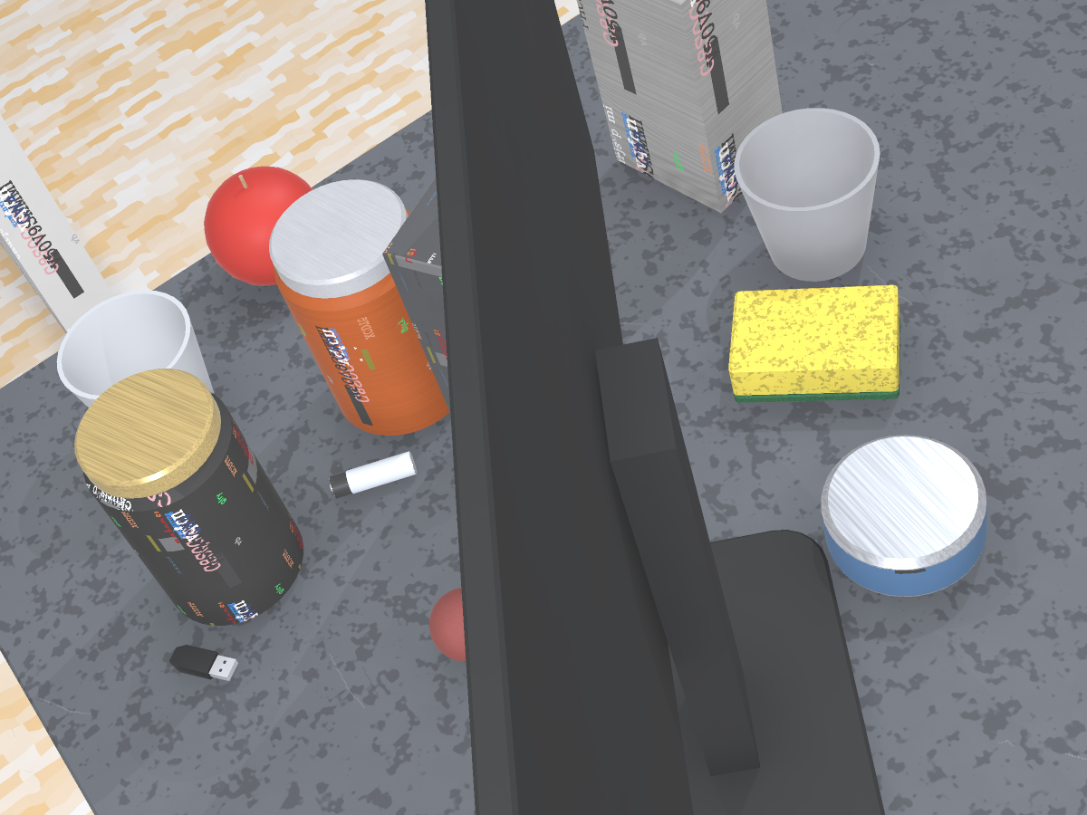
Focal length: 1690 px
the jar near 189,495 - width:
8.0 centimetres
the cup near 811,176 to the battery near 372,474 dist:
32.6 centimetres
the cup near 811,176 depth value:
104.5 centimetres
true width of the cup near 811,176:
8.0 centimetres
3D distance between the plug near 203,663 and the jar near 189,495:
12.2 centimetres
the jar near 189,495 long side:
15.6 centimetres
